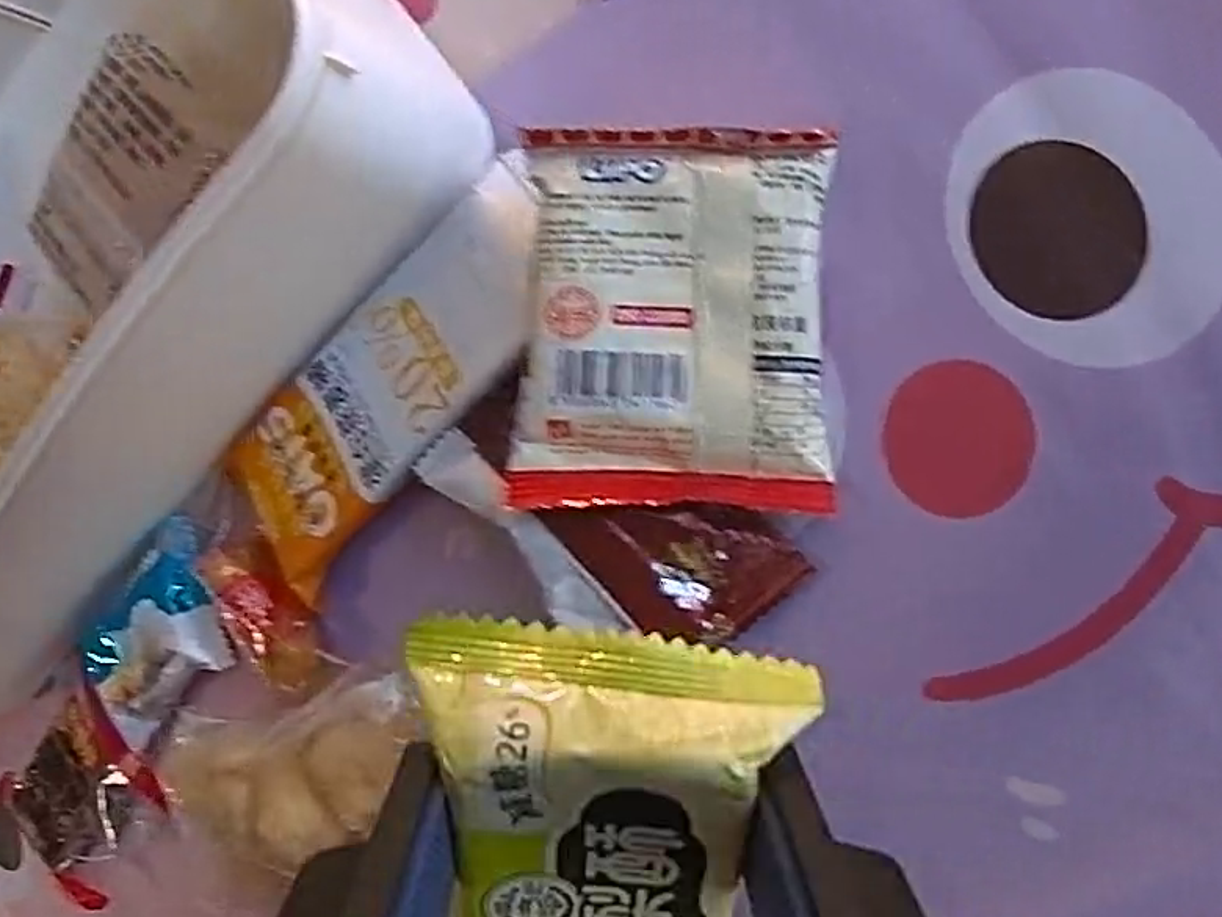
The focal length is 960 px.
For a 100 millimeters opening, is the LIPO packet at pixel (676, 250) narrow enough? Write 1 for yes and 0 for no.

1

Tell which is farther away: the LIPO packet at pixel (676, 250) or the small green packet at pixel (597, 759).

I'd go with the LIPO packet.

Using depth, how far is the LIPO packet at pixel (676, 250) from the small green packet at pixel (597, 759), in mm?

Approximately 120 millimeters.

